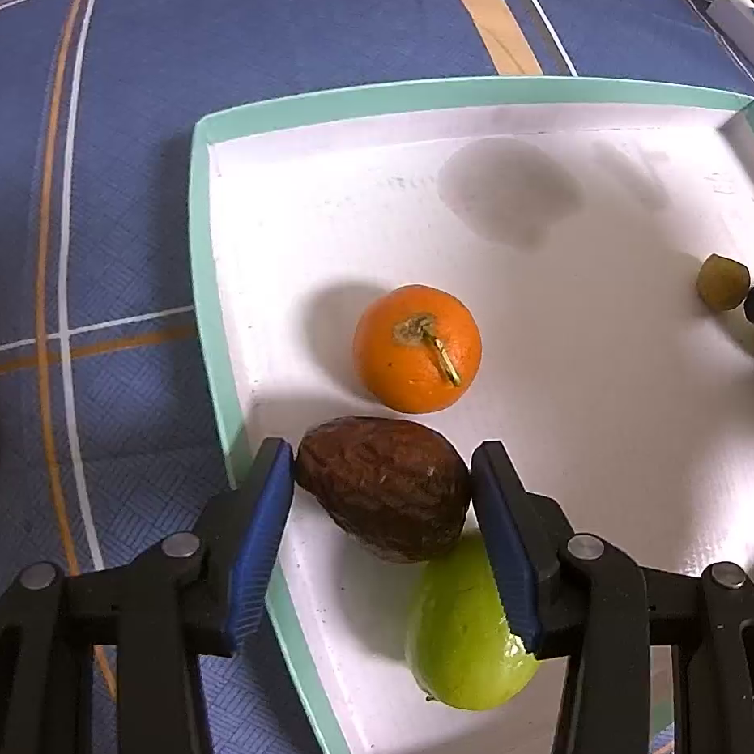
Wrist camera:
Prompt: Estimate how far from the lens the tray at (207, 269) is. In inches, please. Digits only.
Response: 5.2

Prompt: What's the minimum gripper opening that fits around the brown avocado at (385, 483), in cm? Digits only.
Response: 4.4

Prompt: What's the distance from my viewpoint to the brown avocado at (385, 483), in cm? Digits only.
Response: 10.8

